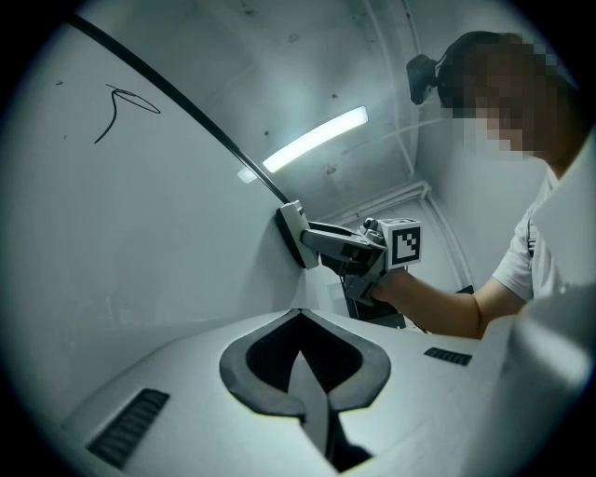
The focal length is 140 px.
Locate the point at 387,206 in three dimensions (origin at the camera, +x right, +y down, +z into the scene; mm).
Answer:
(1644, -589, 2305)

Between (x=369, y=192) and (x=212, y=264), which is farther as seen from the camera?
(x=369, y=192)

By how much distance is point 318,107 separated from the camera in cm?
148.0

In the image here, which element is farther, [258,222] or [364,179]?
[364,179]

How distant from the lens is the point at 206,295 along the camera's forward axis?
8.3 centimetres

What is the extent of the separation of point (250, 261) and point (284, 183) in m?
2.61

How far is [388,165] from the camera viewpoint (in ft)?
7.50

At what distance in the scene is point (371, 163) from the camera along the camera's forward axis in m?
2.27

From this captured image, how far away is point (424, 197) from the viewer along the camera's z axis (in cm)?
203.2

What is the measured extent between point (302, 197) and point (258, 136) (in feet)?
4.72

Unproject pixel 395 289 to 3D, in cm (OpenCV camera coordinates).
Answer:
(16.3, 8.6, 20.2)

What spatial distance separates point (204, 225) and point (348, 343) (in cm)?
12.6

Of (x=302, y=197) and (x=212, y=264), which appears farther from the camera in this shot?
(x=302, y=197)

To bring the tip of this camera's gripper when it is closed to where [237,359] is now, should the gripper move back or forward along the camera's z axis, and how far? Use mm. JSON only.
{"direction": "back", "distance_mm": 59}

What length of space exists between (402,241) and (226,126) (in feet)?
7.74

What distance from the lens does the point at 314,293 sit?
26.1 centimetres

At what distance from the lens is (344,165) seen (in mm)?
2297

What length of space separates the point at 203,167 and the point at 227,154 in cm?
5.6

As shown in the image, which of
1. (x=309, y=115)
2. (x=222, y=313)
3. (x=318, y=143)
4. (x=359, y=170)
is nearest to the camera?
(x=222, y=313)

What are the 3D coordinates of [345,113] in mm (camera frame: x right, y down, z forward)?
(434, -1172, 1022)

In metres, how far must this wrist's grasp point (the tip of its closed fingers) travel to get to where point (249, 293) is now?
0.06

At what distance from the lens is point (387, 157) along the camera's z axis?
216.2cm

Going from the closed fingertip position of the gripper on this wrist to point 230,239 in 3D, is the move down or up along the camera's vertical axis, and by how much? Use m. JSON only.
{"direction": "up", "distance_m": 0.052}

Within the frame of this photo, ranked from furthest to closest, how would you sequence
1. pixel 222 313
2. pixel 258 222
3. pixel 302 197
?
pixel 302 197, pixel 258 222, pixel 222 313

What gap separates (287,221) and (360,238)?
0.12m

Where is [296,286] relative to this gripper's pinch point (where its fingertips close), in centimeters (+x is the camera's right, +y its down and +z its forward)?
(-1.1, 2.0, 9.8)

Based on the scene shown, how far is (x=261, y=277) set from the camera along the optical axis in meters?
0.14
